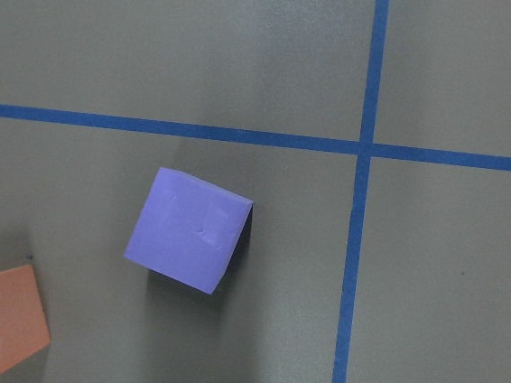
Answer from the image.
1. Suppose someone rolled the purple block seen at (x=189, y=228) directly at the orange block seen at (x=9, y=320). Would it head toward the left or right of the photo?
left
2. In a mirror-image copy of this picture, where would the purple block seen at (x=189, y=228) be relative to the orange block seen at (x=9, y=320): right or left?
left
